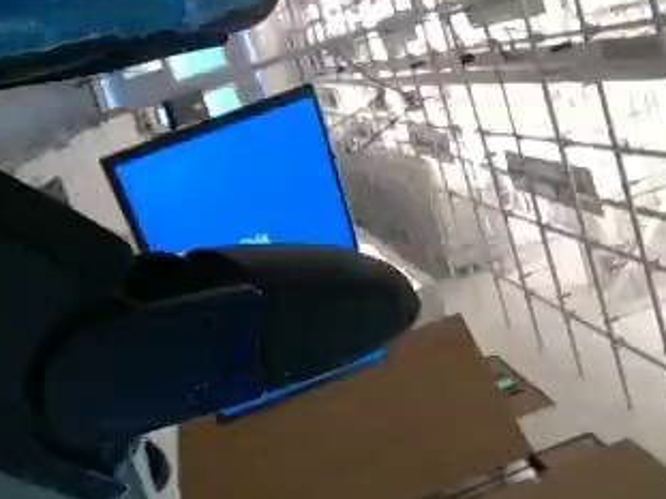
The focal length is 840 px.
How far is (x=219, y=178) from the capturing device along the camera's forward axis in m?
1.34

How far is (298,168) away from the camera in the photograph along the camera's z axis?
4.517ft

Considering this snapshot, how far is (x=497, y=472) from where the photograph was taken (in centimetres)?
386.3

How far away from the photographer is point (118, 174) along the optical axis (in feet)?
4.22

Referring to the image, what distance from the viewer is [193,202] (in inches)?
52.68

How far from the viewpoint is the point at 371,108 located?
5.88 metres

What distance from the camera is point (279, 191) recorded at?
137.9cm

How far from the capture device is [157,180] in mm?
1309
